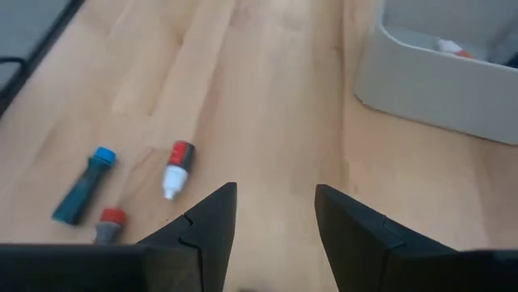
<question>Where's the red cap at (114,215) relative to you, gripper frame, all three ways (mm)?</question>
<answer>119 mm to the left, then 62 mm down, then 72 mm forward</answer>
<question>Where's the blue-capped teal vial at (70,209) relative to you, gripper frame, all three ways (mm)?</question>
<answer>154 mm to the left, then 59 mm down, then 74 mm forward</answer>
